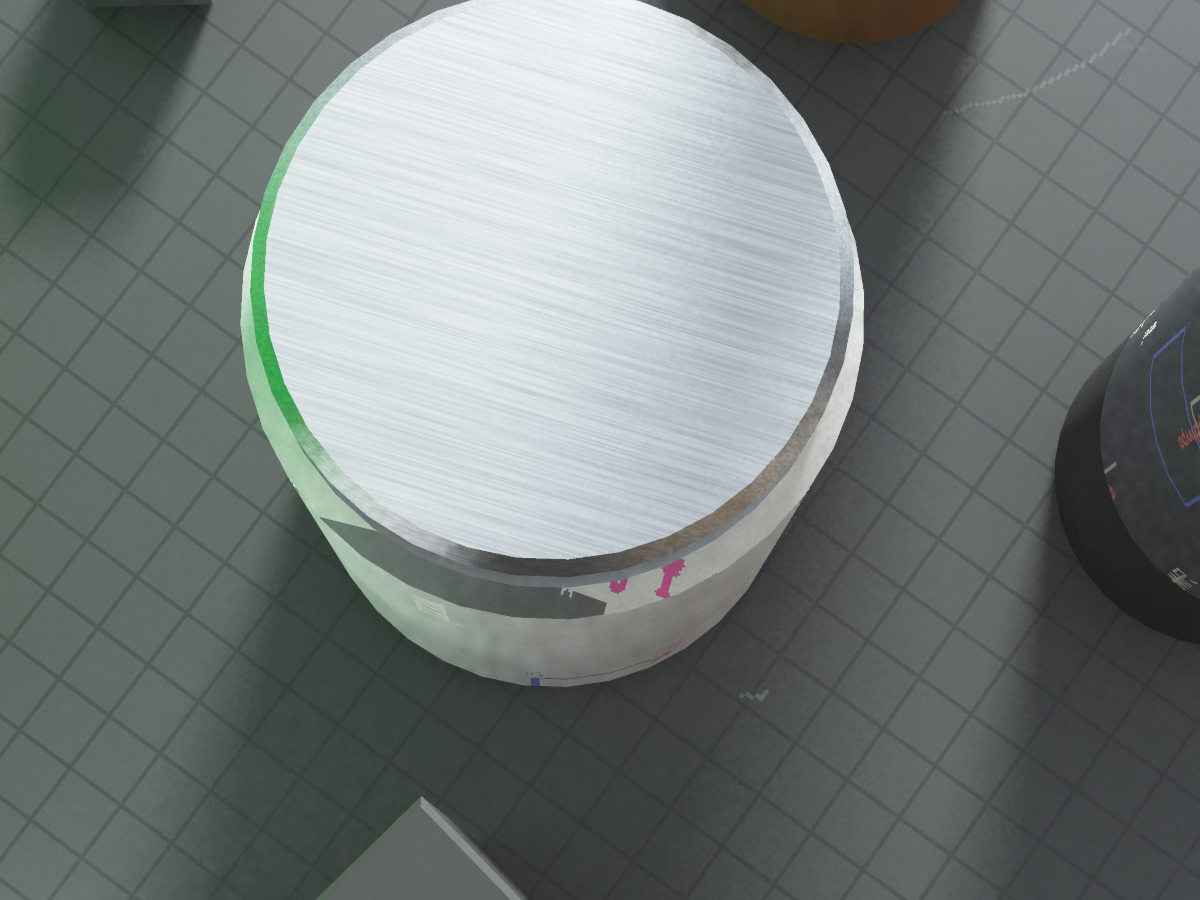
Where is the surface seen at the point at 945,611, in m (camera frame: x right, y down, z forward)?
(0.061, 0.029, 0.459)

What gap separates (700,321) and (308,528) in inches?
5.83

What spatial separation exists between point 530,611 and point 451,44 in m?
0.075

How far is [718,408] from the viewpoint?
0.328 meters

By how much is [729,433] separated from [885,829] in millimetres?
146

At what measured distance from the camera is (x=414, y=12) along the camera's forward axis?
0.477 meters

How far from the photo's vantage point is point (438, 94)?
33.5 cm

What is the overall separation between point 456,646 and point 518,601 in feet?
0.229

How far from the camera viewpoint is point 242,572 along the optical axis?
458 millimetres

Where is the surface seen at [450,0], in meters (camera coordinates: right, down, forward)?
(-0.028, -0.083, 0.477)

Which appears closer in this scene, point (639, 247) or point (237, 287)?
point (639, 247)

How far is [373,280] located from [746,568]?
0.255ft

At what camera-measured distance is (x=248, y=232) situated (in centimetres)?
46.9

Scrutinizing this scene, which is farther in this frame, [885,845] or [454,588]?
[885,845]

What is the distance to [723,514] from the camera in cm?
32.7

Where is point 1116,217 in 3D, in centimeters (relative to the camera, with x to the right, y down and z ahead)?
(9.4, -4.3, 47.2)

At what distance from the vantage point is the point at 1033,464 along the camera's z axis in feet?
1.522

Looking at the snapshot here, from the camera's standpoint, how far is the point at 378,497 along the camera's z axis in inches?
12.81

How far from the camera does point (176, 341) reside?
465 millimetres

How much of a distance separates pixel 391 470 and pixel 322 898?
0.075 m

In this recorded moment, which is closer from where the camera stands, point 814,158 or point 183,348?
point 814,158
